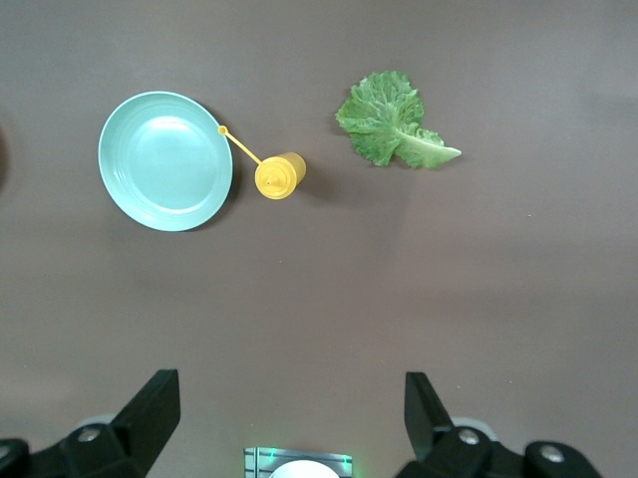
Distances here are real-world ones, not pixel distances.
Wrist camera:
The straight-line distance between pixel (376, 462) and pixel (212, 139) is 62 centimetres.
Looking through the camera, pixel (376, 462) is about 69 centimetres away.
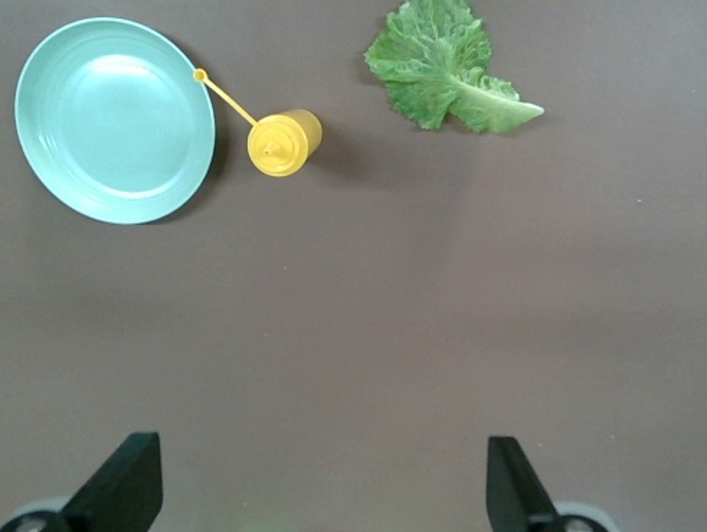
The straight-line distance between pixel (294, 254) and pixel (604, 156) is 34 centimetres.
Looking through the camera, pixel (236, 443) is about 67 centimetres away.
